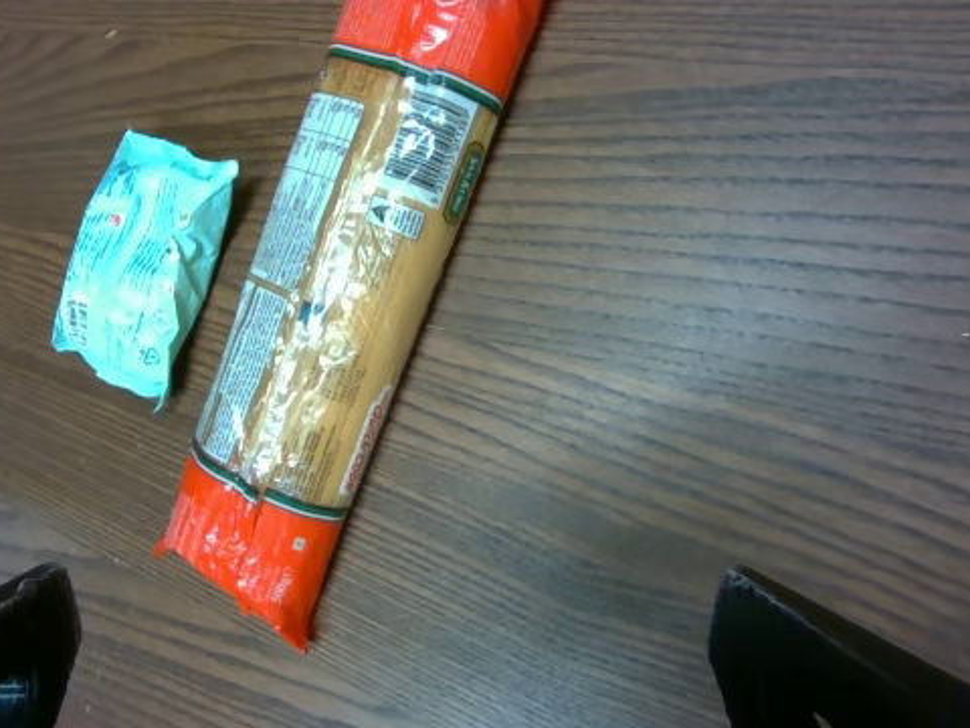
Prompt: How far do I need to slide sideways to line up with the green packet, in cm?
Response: 11.8 centimeters left or so.

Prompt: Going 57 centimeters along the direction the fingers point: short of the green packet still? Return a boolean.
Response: False

